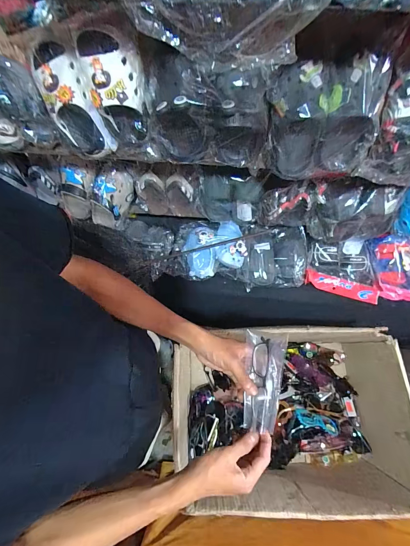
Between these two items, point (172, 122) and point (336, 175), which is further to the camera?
point (336, 175)

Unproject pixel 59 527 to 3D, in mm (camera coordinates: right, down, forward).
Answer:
(-178, 312, 339)

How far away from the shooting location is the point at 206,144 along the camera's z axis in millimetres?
467

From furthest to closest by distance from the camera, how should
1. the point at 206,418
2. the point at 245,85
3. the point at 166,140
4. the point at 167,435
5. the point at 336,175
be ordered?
the point at 167,435 > the point at 206,418 > the point at 336,175 > the point at 166,140 > the point at 245,85

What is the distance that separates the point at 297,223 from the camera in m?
0.74

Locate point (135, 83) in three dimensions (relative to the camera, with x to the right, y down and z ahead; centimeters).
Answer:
(-10.9, -29.7, 43.5)

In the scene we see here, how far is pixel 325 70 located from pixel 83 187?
22.38 inches

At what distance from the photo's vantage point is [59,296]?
0.40 m

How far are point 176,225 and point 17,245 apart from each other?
52.4cm

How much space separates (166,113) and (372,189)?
0.48 metres

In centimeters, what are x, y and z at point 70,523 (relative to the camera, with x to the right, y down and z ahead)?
(-16.7, 31.1, 34.4)

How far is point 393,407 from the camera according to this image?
31.10 inches

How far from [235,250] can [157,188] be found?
25.5 centimetres

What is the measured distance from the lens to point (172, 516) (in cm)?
72.2

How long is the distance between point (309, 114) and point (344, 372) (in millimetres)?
753

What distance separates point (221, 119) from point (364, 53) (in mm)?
209

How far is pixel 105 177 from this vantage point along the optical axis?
2.242ft

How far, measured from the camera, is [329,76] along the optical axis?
407 millimetres

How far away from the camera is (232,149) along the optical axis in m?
0.49

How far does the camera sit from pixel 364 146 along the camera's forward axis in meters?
0.45

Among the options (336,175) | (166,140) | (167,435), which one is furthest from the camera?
(167,435)

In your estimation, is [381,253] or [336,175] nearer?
[336,175]

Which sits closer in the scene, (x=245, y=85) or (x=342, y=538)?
(x=245, y=85)
